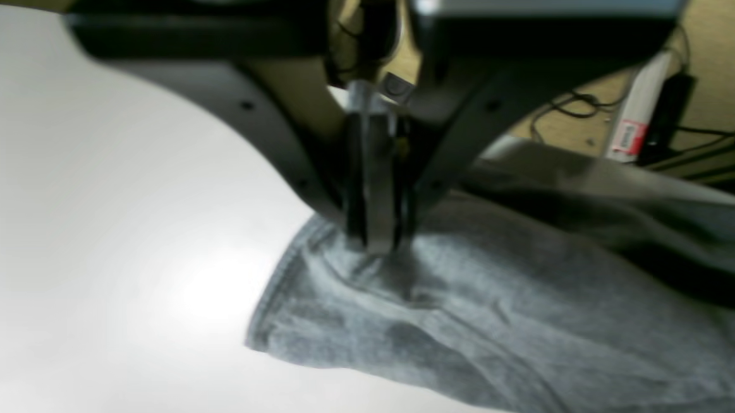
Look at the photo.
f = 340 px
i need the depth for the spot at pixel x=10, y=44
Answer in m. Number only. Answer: 0.338
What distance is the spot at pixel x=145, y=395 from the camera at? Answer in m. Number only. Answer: 0.284
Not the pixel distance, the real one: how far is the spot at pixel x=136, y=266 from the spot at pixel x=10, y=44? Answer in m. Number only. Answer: 0.281
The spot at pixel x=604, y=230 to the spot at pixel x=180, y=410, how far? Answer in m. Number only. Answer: 0.330
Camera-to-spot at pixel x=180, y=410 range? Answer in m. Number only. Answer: 0.275
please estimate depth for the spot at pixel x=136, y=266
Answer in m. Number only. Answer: 0.291
